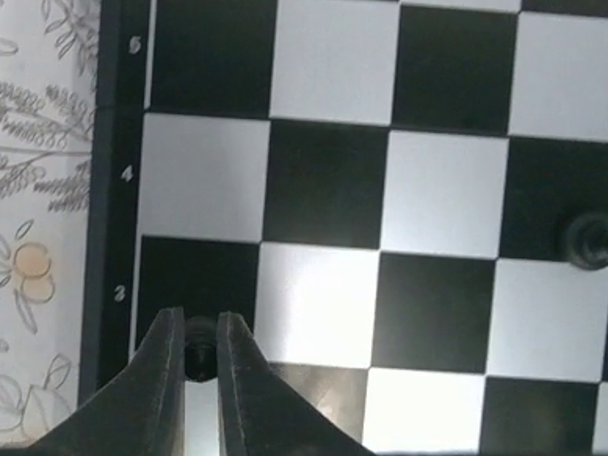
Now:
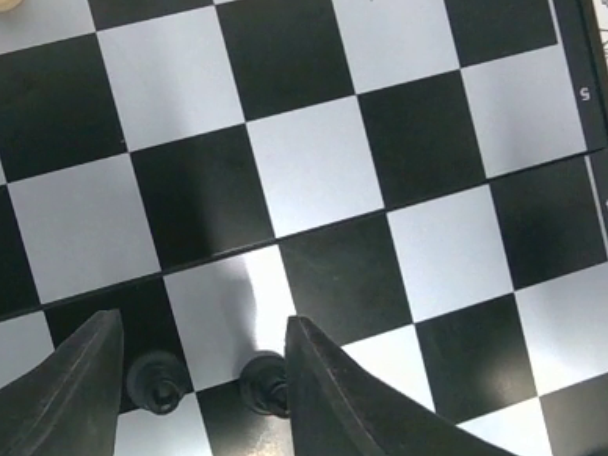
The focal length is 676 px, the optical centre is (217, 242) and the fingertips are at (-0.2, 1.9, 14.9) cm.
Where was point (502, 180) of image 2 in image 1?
out of view
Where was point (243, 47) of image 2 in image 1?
out of view
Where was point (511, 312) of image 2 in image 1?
out of view
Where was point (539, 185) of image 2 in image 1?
out of view
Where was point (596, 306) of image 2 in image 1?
out of view
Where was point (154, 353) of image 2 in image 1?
[600, 214]
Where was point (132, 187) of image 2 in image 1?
out of view
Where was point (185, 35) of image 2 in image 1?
out of view
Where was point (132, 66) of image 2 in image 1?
out of view
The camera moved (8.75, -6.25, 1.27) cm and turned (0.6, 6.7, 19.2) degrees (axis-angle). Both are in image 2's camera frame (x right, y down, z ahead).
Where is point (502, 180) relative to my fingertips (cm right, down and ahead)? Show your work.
Match in image 1: out of view, so can't triangulate
Estimated depth ≈ 19.0 cm
Right of the camera = (x - centre x) * depth / focal length = (502 - 217) * 19.0 / 676 = 8.0 cm
Down from the camera = (y - centre y) * depth / focal length = (180 - 242) * 19.0 / 676 = -1.7 cm
From the fingertips = (right, down, depth) - fingertips = (8.0, -1.7, 19.0) - (-0.2, 1.9, 14.9) = (8.2, -3.6, 4.1) cm
Between the fingers? no
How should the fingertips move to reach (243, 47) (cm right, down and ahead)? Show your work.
Match in image 1: out of view, so can't triangulate
Estimated depth ≈ 17.8 cm
Right of the camera = (x - centre x) * depth / focal length = (243 - 217) * 17.8 / 676 = 0.7 cm
Down from the camera = (y - centre y) * depth / focal length = (47 - 242) * 17.8 / 676 = -5.1 cm
From the fingertips = (right, down, depth) - fingertips = (0.7, -5.1, 17.8) - (-0.2, 1.9, 14.9) = (0.9, -7.0, 2.9) cm
Between the fingers? no
